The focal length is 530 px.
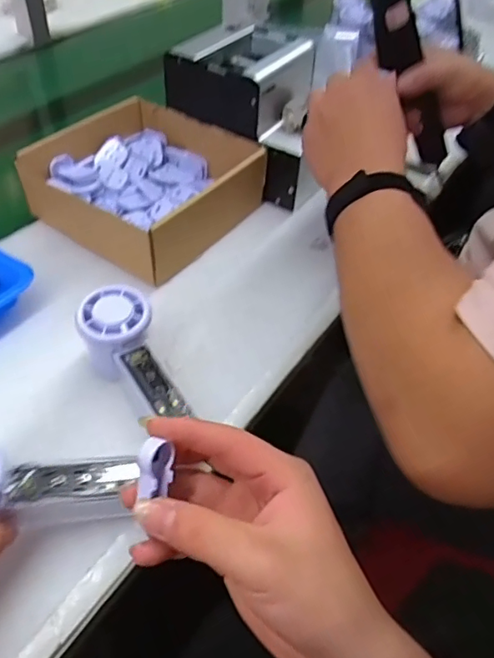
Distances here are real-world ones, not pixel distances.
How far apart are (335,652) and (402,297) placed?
19.0cm

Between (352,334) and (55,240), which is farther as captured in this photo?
(55,240)

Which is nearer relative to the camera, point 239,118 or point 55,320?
point 55,320

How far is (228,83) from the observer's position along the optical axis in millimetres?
557

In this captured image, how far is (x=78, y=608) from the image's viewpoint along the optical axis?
0.32 m

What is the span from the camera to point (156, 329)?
0.48 metres

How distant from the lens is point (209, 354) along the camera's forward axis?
1.524ft

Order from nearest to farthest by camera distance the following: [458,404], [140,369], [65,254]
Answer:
1. [458,404]
2. [140,369]
3. [65,254]

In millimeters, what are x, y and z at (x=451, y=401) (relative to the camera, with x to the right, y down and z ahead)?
(103, 36, 267)

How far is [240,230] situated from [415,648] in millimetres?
421

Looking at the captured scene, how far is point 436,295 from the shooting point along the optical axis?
0.982 ft

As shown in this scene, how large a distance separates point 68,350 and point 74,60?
0.75m

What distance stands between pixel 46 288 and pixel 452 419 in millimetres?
388

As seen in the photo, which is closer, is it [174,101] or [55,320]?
[55,320]

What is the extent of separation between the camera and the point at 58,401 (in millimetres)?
429

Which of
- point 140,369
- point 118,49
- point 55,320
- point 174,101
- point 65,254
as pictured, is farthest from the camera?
point 118,49

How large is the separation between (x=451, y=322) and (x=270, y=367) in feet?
0.67

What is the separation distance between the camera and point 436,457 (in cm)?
28.1

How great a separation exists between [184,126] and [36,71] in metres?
0.51

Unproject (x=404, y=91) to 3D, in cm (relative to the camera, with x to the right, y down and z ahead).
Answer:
(16.6, -25.2, 55.6)

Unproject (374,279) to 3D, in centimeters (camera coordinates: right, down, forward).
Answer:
(8.4, -3.2, 34.8)

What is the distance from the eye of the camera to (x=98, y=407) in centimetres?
41.8

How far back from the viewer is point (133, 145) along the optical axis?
2.056ft
